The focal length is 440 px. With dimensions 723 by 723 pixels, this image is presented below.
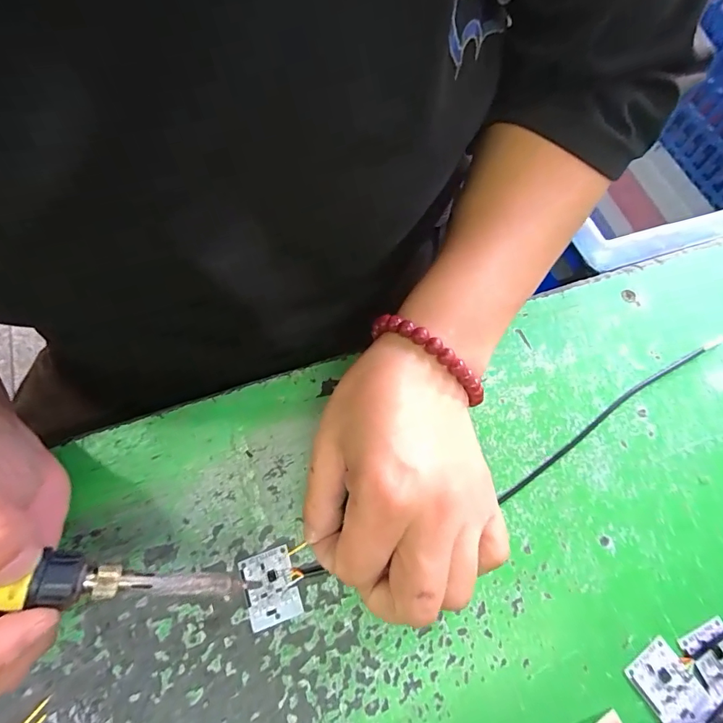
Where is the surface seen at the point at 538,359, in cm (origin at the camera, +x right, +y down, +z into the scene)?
(10.7, -0.1, 26.2)

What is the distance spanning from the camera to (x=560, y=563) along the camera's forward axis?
0.217m

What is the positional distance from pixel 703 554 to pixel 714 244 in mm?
208

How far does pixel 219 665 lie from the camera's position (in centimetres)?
20.2

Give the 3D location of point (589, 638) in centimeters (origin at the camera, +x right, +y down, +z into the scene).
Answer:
(10.9, 13.2, 20.5)

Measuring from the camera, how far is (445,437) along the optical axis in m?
0.190

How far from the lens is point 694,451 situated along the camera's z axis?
0.242 m

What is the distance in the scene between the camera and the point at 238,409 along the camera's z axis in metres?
0.247

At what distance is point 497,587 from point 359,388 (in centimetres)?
12.1

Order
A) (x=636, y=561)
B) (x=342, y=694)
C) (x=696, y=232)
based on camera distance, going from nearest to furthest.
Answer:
(x=342, y=694) → (x=636, y=561) → (x=696, y=232)

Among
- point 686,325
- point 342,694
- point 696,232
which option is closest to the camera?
point 342,694

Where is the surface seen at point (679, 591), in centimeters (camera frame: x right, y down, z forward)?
(15.8, 11.4, 21.2)

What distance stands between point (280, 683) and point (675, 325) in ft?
0.971

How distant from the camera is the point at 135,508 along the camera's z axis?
0.230 metres

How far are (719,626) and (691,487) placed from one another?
0.214 feet

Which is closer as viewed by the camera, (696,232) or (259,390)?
(259,390)

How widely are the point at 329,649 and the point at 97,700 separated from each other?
4.08 inches

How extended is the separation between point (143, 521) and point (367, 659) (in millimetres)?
130

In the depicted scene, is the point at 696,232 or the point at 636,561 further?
the point at 696,232

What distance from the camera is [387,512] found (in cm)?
16.7

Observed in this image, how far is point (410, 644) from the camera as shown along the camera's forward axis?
0.204m

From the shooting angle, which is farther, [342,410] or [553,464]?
[553,464]

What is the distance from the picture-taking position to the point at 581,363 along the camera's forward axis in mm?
260
